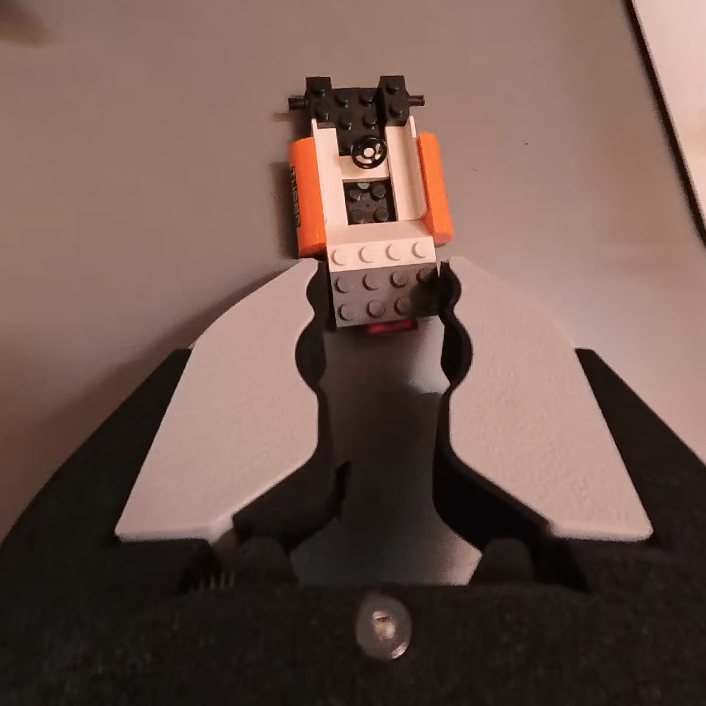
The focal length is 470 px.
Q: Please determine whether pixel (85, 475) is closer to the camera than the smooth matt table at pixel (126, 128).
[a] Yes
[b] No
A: a
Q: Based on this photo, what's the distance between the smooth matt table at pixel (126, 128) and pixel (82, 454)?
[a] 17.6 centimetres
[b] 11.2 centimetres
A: b
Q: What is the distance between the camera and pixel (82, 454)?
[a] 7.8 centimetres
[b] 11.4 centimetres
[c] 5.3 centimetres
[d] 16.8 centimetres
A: a
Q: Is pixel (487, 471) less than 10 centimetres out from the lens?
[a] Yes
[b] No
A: a
